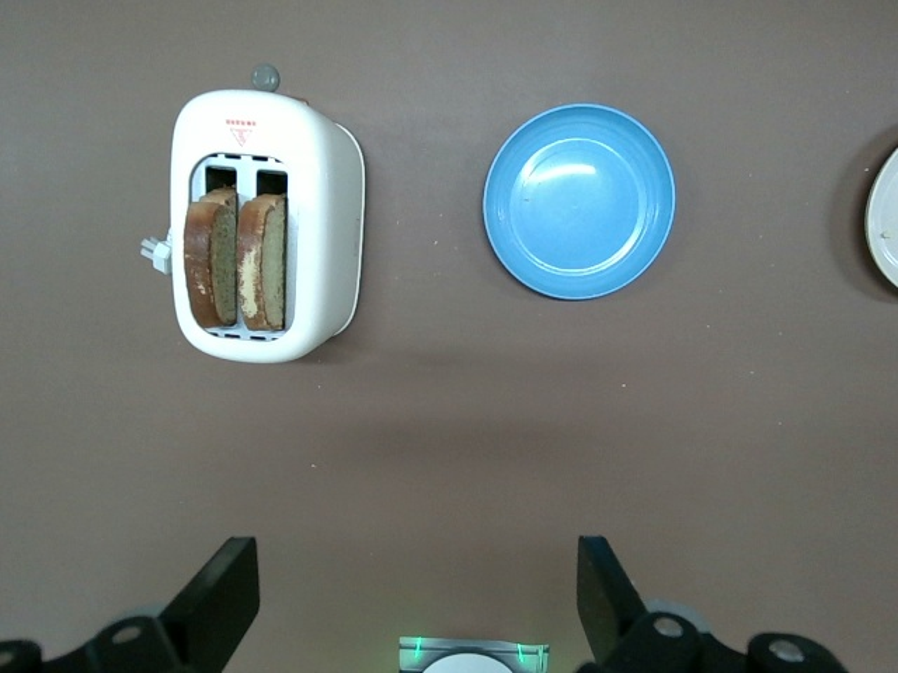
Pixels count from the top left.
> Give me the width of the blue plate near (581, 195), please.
19.6cm
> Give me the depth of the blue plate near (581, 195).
57.6cm
